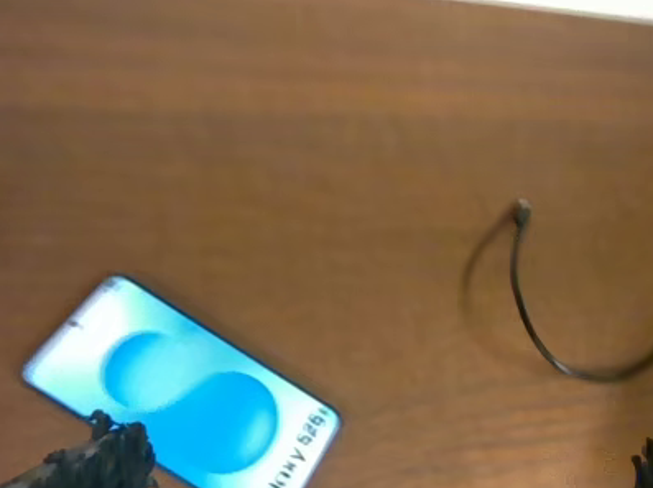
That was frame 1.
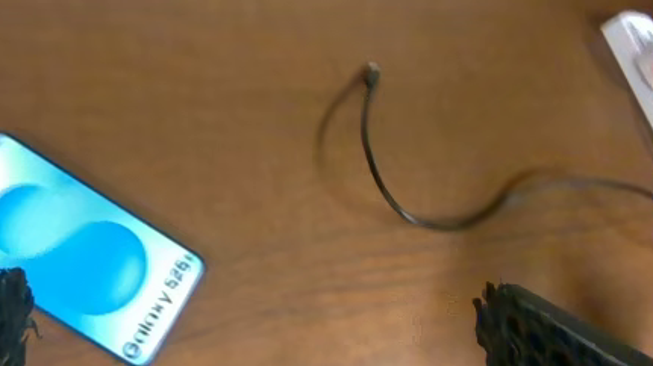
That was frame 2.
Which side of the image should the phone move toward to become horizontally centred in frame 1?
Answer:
right
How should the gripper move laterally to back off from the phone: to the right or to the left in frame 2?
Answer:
right
